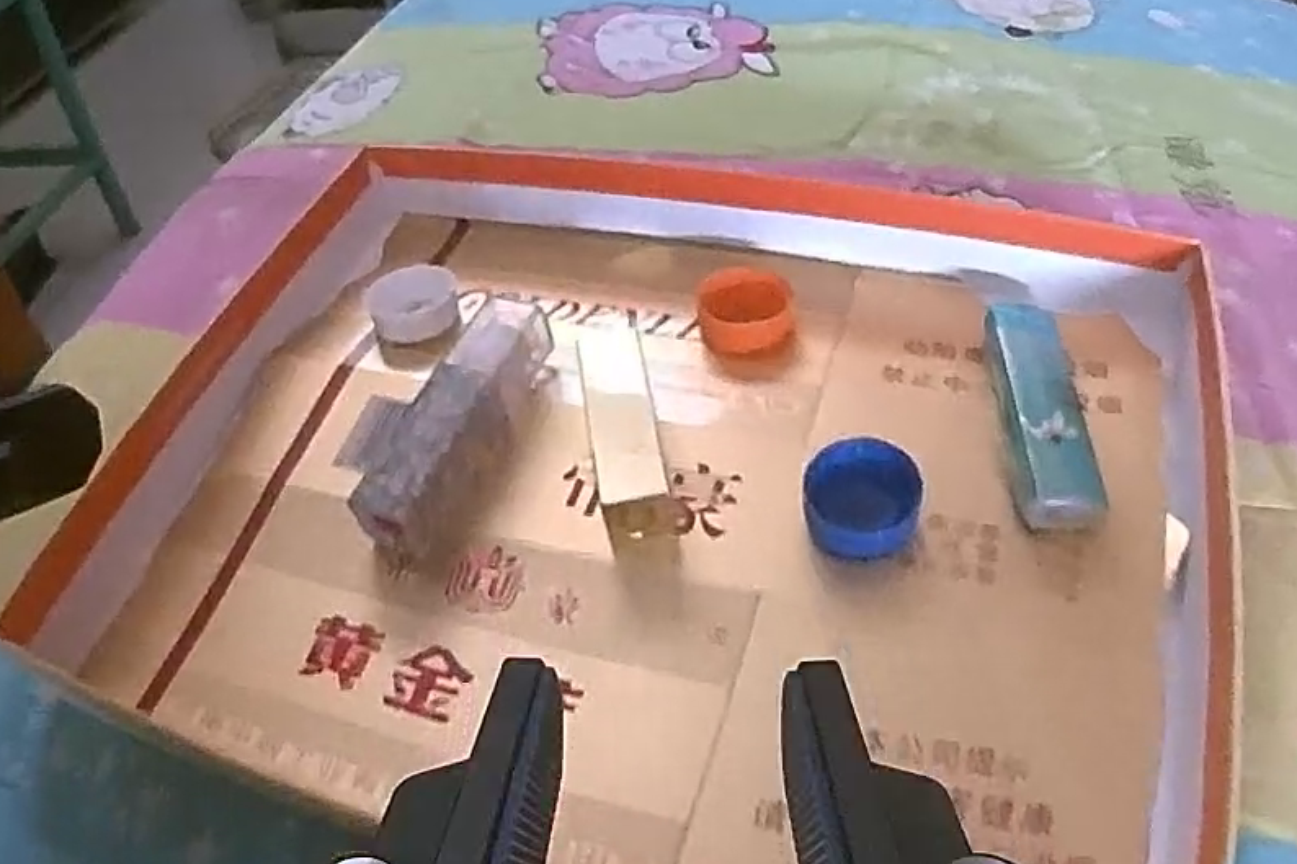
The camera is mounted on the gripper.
gripper aperture needed for the blue cap?
Answer: 3.0 cm
Estimate depth: the blue cap.
Answer: 25.5 cm
